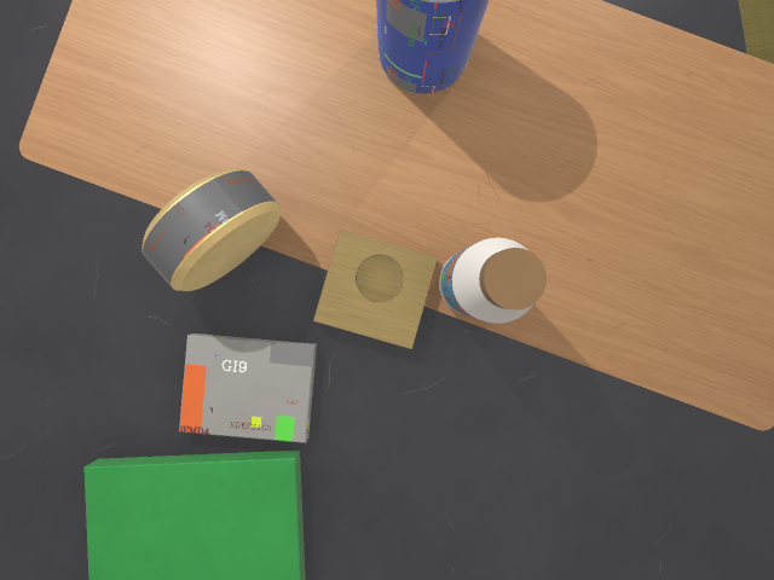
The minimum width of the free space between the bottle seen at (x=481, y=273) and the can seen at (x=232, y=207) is 0.115 m.
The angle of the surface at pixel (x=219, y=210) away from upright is 67 degrees.
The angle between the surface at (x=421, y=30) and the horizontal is 90 degrees.
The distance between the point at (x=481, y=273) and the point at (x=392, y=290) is 0.118 m.
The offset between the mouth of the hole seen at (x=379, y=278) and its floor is 0.009 m.
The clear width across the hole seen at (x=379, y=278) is 0.034 m.
